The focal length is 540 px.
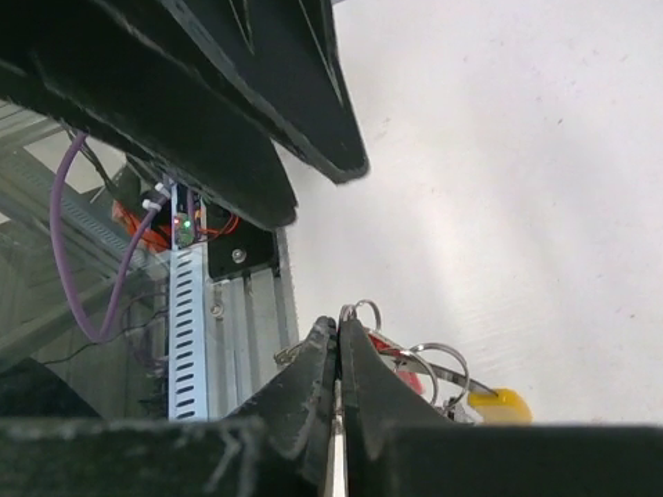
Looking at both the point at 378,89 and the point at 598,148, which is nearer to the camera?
the point at 598,148

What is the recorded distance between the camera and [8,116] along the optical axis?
2.584 feet

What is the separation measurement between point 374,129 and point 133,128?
0.434 metres

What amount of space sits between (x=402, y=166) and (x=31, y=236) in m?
0.621

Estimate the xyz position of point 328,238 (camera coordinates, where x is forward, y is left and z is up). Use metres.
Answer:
(0.499, 0.002, 0.009)

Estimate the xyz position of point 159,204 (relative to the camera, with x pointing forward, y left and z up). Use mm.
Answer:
(592, 186, 48)

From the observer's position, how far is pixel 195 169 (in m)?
0.141

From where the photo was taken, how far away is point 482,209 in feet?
1.517

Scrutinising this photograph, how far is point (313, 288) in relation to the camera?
477 mm

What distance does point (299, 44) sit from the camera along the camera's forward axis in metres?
0.128

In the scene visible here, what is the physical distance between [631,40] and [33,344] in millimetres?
804

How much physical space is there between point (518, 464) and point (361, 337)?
0.094m

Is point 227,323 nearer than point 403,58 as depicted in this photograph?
Yes

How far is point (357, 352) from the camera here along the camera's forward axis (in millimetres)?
113

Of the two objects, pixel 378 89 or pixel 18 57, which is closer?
pixel 18 57

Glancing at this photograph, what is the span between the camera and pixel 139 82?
137 mm

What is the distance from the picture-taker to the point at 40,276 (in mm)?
830
